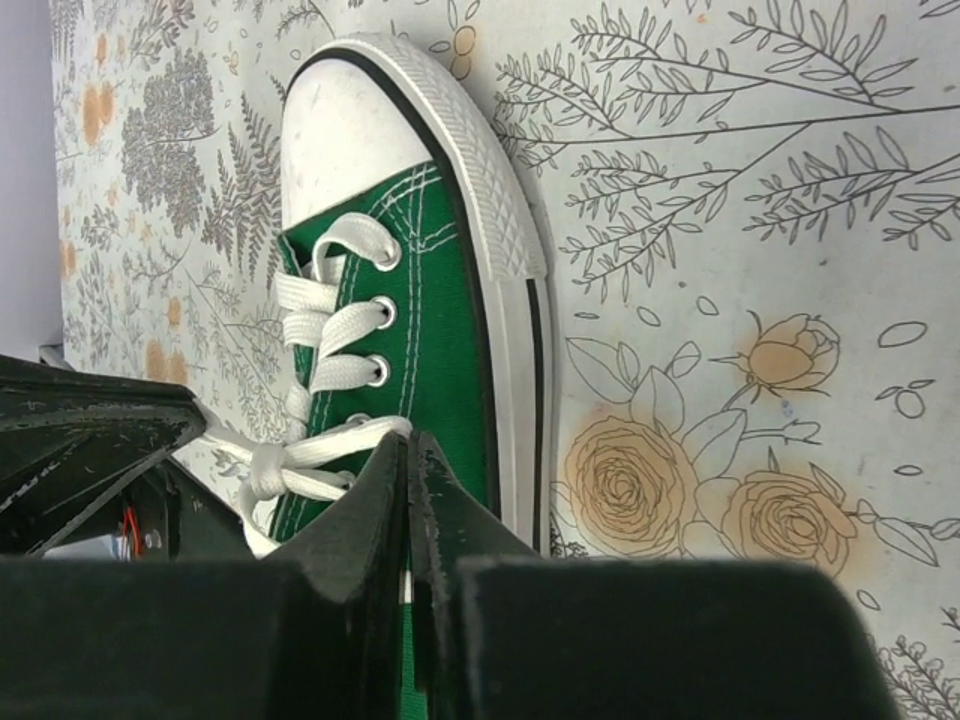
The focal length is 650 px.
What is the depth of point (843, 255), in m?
0.13
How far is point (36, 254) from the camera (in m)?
0.69
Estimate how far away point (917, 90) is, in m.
0.12
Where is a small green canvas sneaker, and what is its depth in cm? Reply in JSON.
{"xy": [413, 284], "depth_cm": 18.3}
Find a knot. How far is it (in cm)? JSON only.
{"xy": [267, 486], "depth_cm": 17.7}
